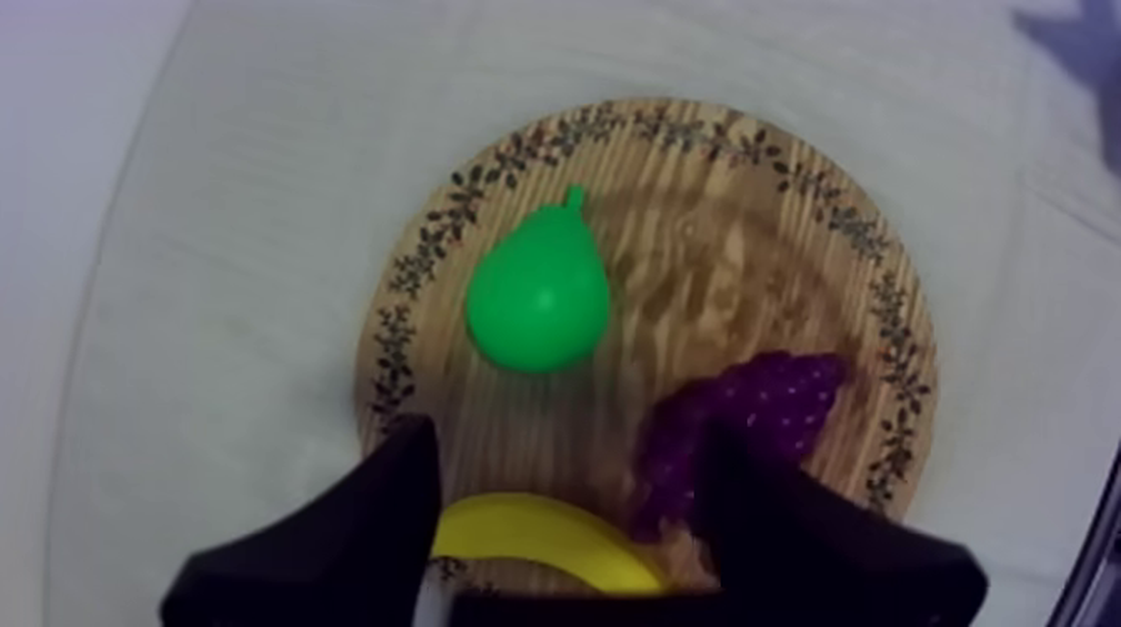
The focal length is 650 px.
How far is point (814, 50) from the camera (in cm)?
34.7
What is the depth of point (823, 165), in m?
0.335
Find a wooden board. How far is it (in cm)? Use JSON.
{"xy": [756, 262], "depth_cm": 34.6}
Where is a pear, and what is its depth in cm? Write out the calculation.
Position in the image: (539, 290)
Edges: (517, 228), (555, 368)
Size in pixels = √((555 − 517)² + (368 − 228)²) = 145 px
True size ≈ 6.9 cm
Distance = focal length × true size ÷ size in pixels = 650 × 6.9 ÷ 145 = 30.9 cm
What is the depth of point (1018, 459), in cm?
32.9
